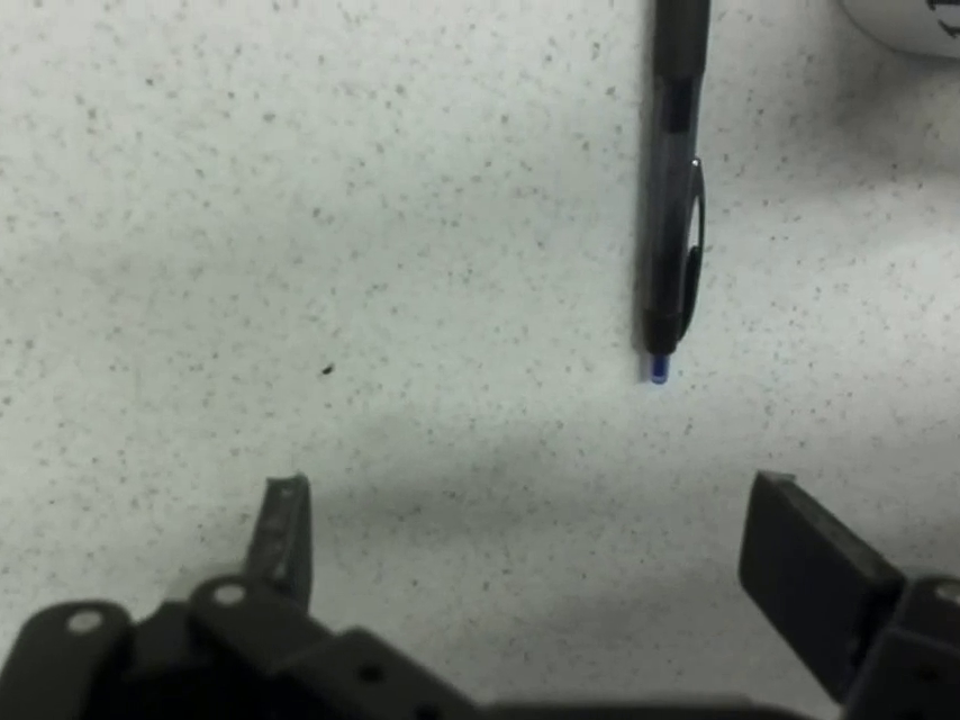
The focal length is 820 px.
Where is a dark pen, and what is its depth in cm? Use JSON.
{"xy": [671, 214], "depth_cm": 21.1}
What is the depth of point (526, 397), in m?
0.233
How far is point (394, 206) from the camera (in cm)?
20.2
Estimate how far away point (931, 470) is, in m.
0.274
